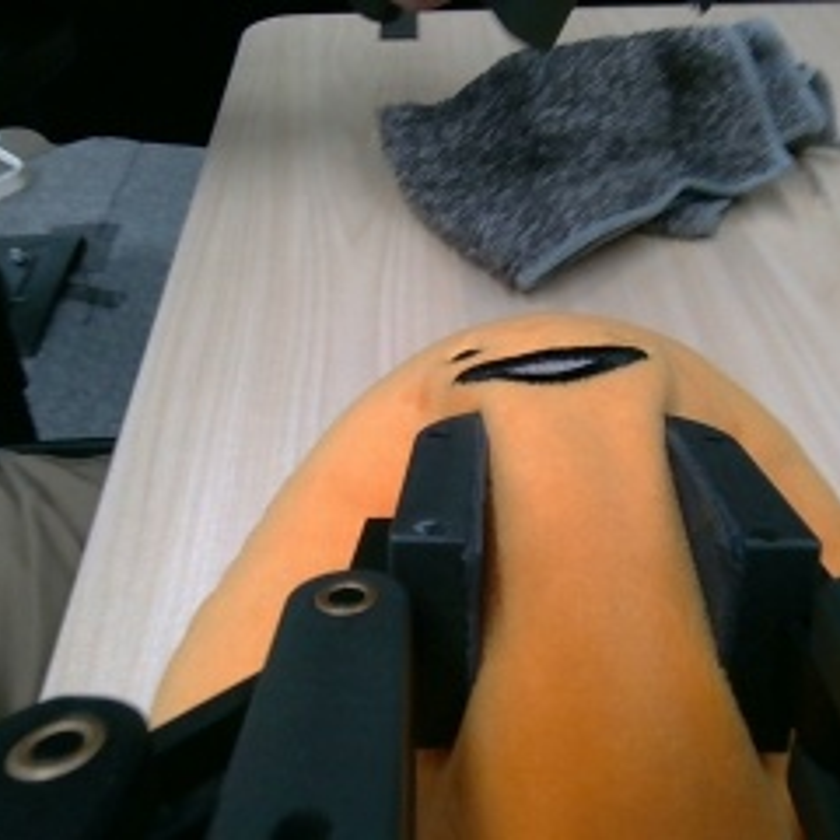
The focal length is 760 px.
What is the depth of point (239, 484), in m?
0.22
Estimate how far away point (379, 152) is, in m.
0.34
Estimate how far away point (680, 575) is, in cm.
8.7
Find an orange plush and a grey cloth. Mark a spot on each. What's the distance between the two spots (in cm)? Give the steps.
Orange plush: pixel (600, 750), depth ~ 7.5 cm
Grey cloth: pixel (610, 134), depth ~ 29.5 cm
Gap in the image plane ~ 14.8 cm
Depth gap = 29.5 - 7.5 = 22.0 cm
Distance = sqrt(gap in the image plane**2 + depth gap**2) = sqrt(14.8**2 + 22.0**2) = 26.5 cm
